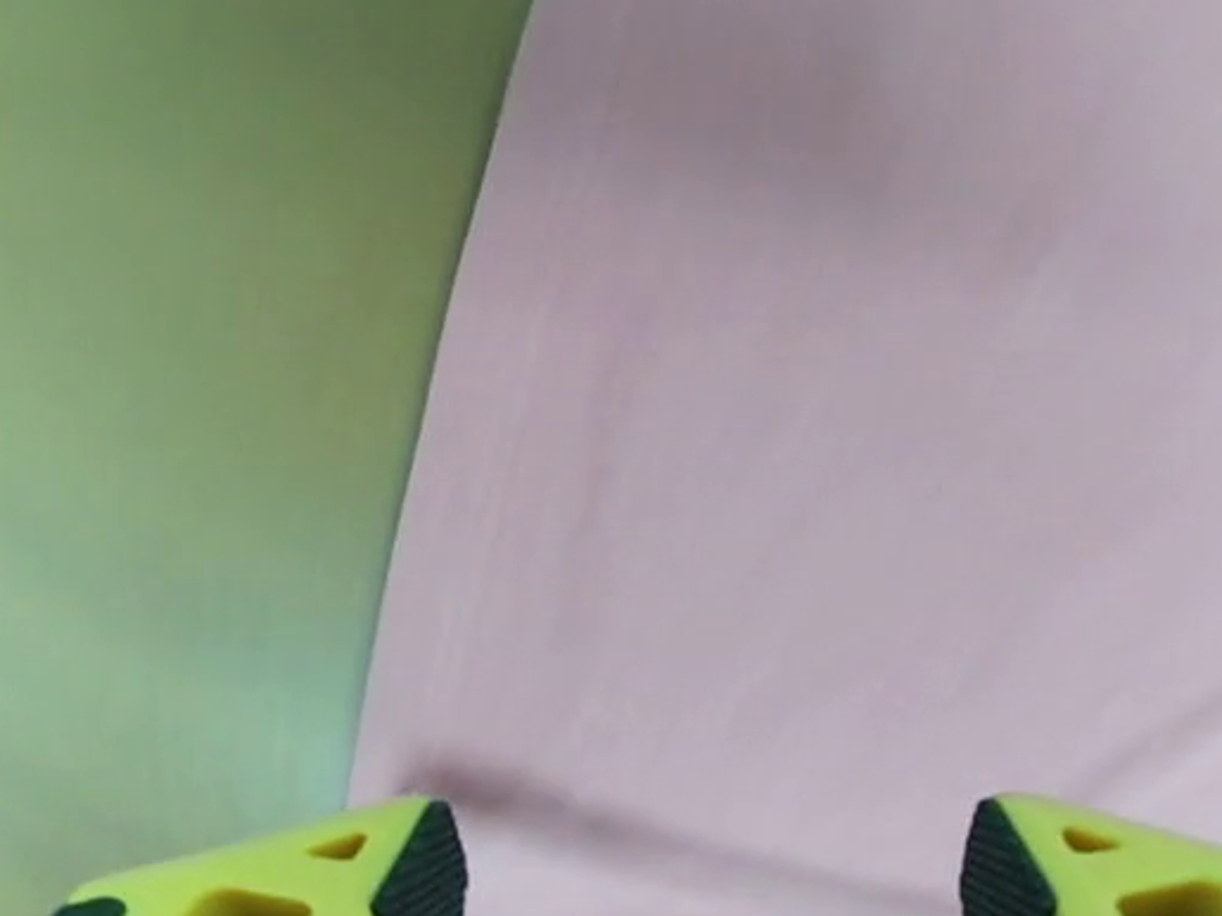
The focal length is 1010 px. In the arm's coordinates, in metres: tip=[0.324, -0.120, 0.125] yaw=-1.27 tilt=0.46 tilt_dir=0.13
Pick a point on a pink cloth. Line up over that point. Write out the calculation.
Pink cloth: pixel (1064, 316)
Going straight down, the gripper lands at: (684, 546)
Offset right in the picture ≈ 0.088 m
Offset up in the picture ≈ 0.051 m
Picture right, in the arm's axes = (cos(yaw), sin(yaw)) = (cos(-1.27), sin(-1.27)) = (0.296, -0.955)
Picture up, in the arm's axes = (-sin(yaw), cos(yaw)) = (0.955, 0.296)
Move = offset right * picture right + offset up * picture up = 0.088 * (0.296, -0.955) + 0.051 * (0.955, 0.296) = (0.075, -0.069) m
Goal = tip + move = (0.324, -0.120) + (0.075, -0.069) = (0.399, -0.189) m
Length of the move = sqrt(0.075^2 + (-0.069)^2) = 0.102 m
Lined up already (within 0.02 m)? 0.102 >= 0.02, so no
